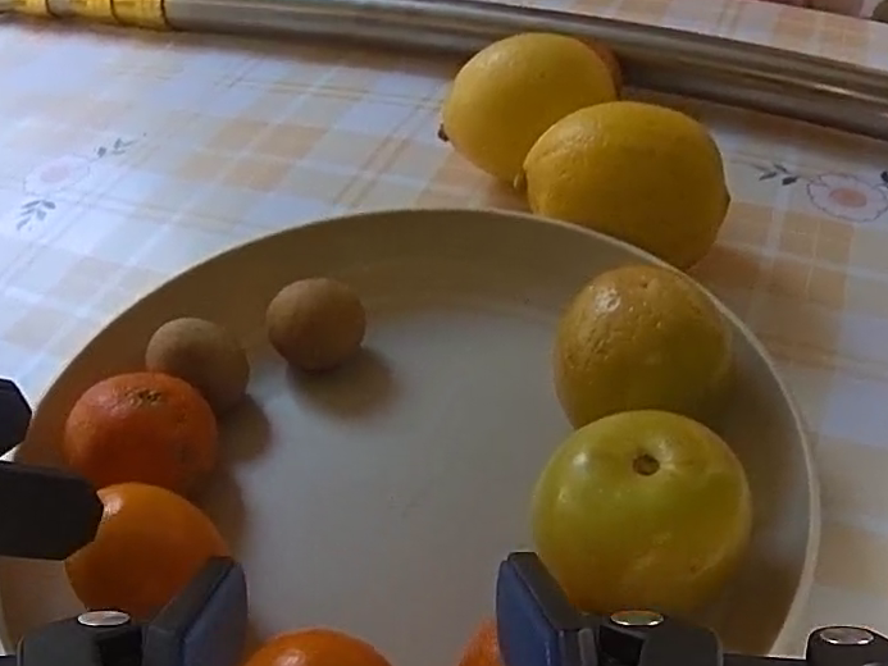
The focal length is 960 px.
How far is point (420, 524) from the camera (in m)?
0.236
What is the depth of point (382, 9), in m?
0.426
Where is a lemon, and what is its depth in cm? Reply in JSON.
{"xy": [640, 174], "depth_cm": 27.0}
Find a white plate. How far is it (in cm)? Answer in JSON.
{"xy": [368, 498], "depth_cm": 24.4}
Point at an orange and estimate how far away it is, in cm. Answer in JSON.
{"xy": [155, 539], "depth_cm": 20.5}
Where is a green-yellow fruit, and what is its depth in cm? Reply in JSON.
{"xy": [640, 337], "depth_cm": 21.9}
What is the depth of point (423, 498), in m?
0.241
